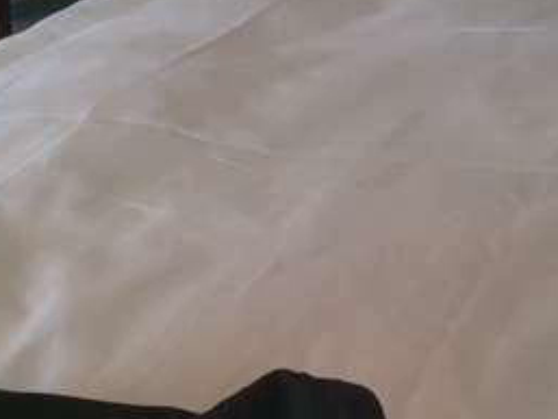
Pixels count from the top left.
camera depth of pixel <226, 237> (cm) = 47.2
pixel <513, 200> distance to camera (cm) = 47.2
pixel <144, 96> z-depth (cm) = 66.3
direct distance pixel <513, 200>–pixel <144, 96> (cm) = 30.9
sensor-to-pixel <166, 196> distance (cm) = 52.4
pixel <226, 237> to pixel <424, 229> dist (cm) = 10.8
